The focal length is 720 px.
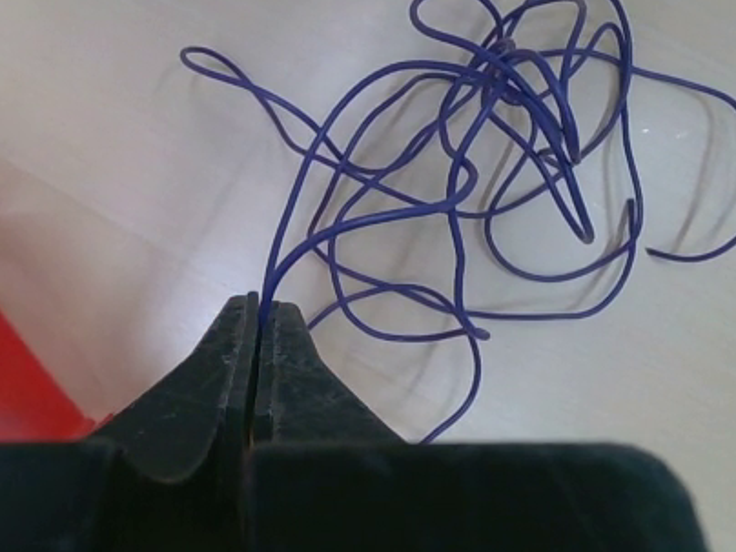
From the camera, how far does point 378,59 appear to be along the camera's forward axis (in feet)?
0.741

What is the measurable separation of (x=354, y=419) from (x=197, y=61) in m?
0.171

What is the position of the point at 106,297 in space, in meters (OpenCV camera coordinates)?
(-0.086, 0.007, 0.228)

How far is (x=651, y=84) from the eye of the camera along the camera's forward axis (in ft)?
0.759

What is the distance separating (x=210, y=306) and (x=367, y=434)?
0.158m

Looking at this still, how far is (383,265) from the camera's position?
23.2 cm

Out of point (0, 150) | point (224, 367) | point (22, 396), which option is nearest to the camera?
point (224, 367)

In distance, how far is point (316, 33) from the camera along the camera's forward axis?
0.735 ft

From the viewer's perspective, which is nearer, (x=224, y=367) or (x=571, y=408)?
(x=224, y=367)

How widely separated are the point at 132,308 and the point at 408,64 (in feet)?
0.392

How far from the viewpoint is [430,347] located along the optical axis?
23.5 cm

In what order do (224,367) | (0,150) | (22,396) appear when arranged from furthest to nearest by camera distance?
1. (0,150)
2. (22,396)
3. (224,367)

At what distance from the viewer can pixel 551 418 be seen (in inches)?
9.41

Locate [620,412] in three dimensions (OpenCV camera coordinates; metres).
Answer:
(0.080, 0.043, 0.240)

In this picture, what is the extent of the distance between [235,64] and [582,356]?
0.145 metres

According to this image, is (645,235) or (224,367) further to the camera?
(645,235)

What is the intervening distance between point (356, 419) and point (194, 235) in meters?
0.155

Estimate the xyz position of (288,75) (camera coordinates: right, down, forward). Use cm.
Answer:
(-2.6, -6.4, 22.5)

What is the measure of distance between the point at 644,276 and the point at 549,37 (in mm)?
82

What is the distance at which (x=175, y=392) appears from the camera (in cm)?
9.3

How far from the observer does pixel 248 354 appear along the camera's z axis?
0.109 metres

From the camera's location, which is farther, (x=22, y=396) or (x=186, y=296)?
(x=186, y=296)

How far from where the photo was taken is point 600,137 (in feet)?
0.761
